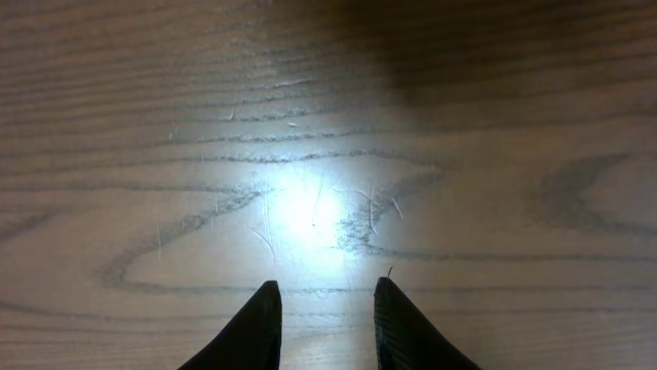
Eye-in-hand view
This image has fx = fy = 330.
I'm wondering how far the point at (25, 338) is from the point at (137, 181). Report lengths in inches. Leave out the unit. 6.0
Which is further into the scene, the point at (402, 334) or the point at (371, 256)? point at (371, 256)
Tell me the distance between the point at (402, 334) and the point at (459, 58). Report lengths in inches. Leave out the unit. 4.2
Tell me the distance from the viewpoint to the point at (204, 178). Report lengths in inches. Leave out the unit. 6.2
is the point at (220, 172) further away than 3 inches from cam yes
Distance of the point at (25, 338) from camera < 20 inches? yes
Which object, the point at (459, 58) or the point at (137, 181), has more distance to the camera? point at (137, 181)
